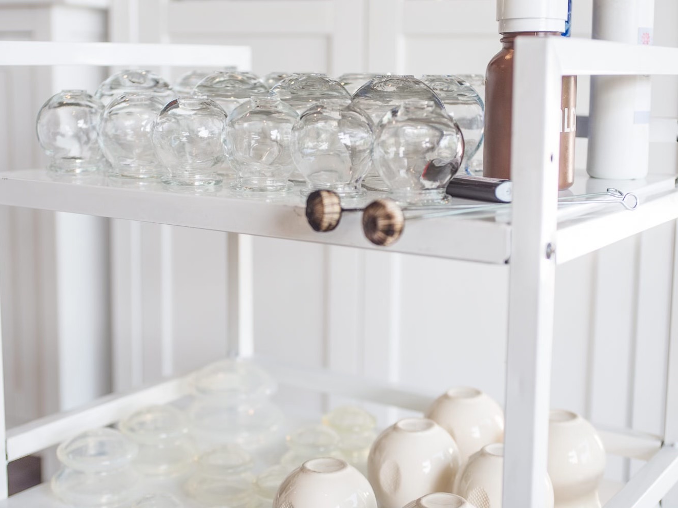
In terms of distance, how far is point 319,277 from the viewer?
1.76m

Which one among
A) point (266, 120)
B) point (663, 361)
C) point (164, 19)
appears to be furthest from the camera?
point (164, 19)

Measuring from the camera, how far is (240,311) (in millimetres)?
1382

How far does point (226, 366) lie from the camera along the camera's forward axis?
1301 millimetres

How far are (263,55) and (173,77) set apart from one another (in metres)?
0.22

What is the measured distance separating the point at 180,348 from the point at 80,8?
756 millimetres

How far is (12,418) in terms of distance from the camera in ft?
6.33

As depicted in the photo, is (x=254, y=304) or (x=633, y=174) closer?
(x=633, y=174)

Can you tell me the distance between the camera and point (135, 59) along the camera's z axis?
1.10 m

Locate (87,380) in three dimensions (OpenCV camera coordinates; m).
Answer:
(-0.56, 0.28, 1.91)

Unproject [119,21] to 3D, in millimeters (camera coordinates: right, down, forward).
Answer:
(-464, -493, 1814)

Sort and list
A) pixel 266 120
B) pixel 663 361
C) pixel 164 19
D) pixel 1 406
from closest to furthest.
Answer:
pixel 266 120 → pixel 1 406 → pixel 663 361 → pixel 164 19

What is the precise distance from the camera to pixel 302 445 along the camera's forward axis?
1130mm

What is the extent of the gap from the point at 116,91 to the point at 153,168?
18 cm

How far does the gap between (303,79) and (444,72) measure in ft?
2.35

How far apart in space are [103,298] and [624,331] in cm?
113

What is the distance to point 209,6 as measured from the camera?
1.76m

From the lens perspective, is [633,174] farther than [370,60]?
No

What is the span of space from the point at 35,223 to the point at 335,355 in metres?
0.70

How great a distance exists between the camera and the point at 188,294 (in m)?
1.90

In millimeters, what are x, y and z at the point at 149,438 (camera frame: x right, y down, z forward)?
(-250, 244, 1134)

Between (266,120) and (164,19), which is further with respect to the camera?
(164,19)

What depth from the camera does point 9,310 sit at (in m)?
1.90
